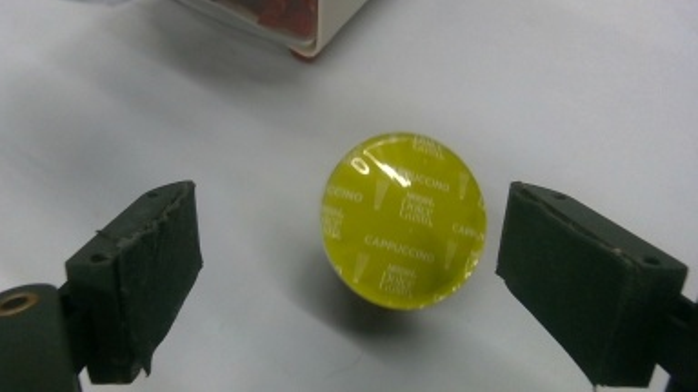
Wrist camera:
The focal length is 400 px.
[request] The yellow capsule at pixel (x=404, y=220) width? Use centimetres. Leave out the unit.
[reply] 5.3
